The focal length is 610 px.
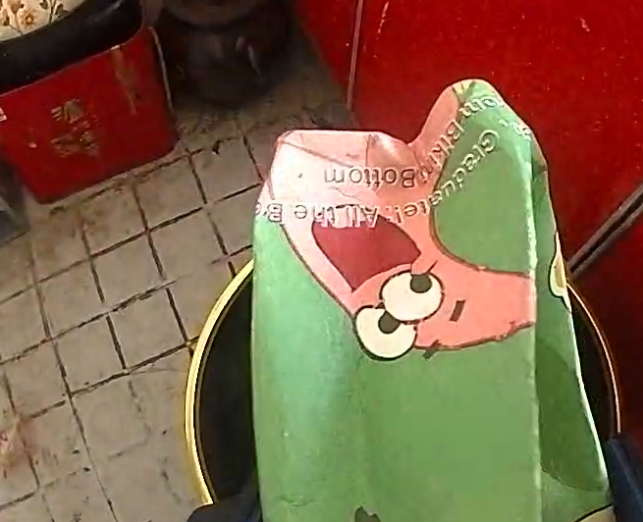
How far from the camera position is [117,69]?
756mm

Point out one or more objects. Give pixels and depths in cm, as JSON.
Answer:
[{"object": "crushed green paper cup", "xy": [415, 443], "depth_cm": 8.7}, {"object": "bin", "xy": [215, 374], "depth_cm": 33.2}]

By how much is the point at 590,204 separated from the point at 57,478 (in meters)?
0.768

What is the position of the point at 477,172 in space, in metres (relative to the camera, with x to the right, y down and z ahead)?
(0.028, -0.016, 0.107)

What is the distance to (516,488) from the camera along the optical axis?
0.075 m

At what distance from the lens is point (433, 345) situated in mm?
94

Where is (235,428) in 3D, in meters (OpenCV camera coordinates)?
(-0.053, 0.096, 0.341)

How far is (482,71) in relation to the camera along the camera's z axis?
47.1 centimetres

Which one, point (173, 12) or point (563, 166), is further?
point (173, 12)

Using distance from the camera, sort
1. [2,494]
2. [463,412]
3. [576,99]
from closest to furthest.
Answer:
[463,412] → [576,99] → [2,494]

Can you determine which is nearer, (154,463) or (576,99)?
(576,99)

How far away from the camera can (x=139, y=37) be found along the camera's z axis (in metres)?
0.750

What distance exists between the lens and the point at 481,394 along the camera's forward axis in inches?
3.32

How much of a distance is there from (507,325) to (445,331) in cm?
1.1

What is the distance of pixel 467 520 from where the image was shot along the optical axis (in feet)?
0.251

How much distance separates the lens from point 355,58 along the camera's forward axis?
74.4 cm

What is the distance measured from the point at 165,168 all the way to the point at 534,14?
71.5cm

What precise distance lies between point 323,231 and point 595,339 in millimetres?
271
